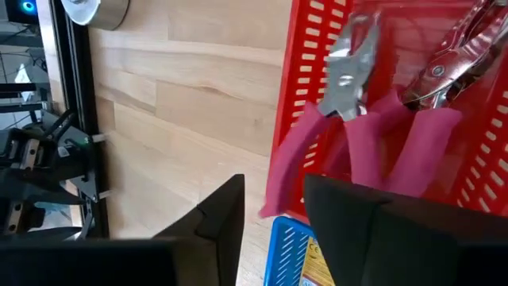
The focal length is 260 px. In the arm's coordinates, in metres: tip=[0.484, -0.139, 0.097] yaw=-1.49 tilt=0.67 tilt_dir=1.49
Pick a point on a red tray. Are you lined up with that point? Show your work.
Red tray: pixel (468, 185)
Where the gripper would land if lowered vertically: (348, 142)
Error right in the image ≈ 0.068 m
Error up in the image ≈ -0.017 m
Image right, in the arm's axes = (cos(yaw), sin(yaw)) = (cos(-1.49), sin(-1.49)) = (0.081, -0.997)
Image up, in the arm's axes = (-sin(yaw), cos(yaw)) = (0.997, 0.081)
Move = error right × image right + error up × image up = 0.068 × (0.081, -0.997) + (-0.017) × (0.997, 0.081) = (-0.011, -0.069) m
Target = tip + move = (0.484, -0.139) + (-0.011, -0.069) = (0.473, -0.208) m
Length of the move = √((-0.011)² + (-0.069)²) = 0.070 m
Lined up (within 0.02 m)? 0.070 ≥ 0.02, so no
